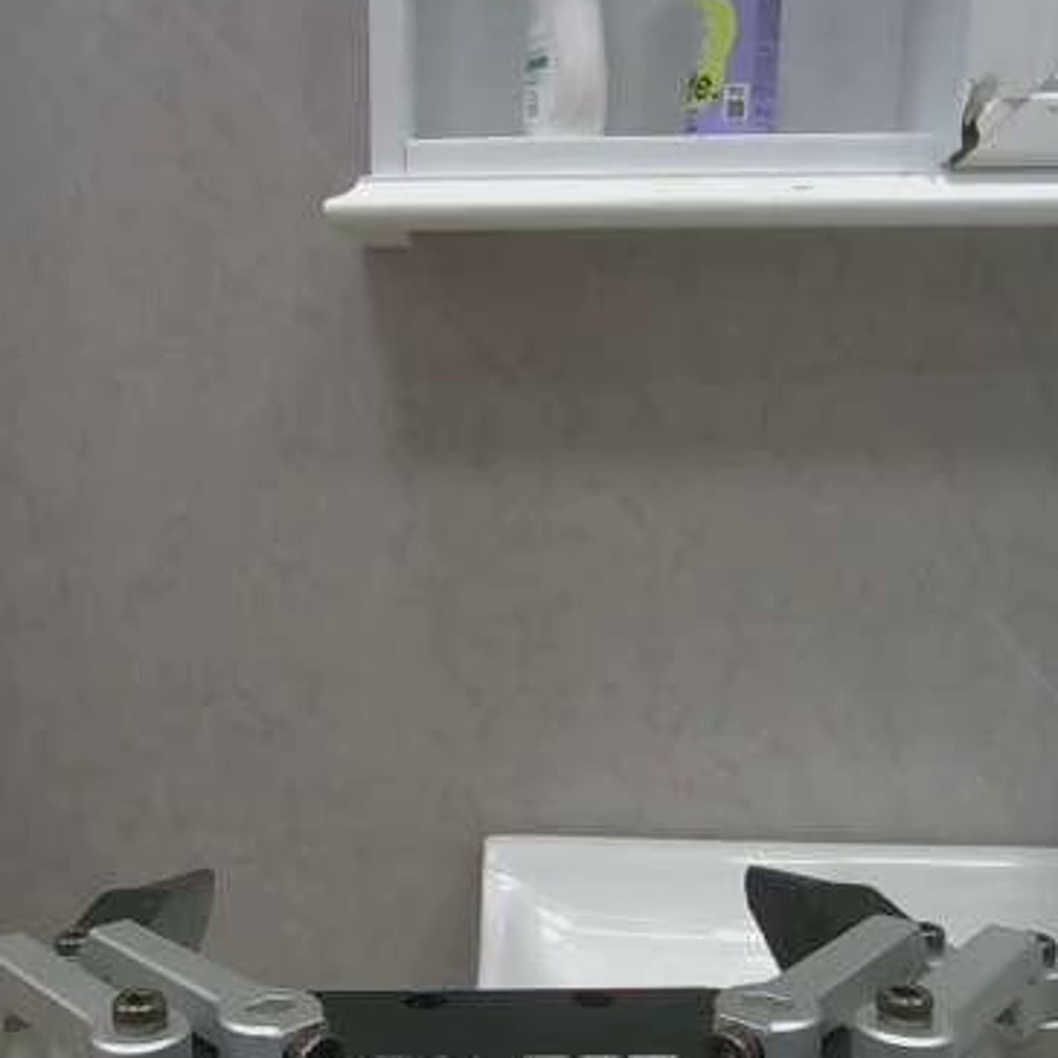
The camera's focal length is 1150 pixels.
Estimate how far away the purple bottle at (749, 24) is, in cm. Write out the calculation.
Actual span ≈ 4.0 cm
Edges: (699, 23), (780, 26)
Span in the image = √((780 - 699)² + (26 - 23)²) = 81 px
Distance = focal length · actual span / span in the image = 1150 · 4.0 / 81 = 56.8 cm
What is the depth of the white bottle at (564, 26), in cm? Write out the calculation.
Actual span ≈ 3.6 cm
Edges: (530, 26), (603, 26)
Span in the image = 603 - 530 = 73 px
Distance = focal length · actual span / span in the image = 1150 · 3.6 / 73 = 56.7 cm
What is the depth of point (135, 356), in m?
0.695
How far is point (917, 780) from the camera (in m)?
0.717
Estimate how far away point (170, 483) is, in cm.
71.3
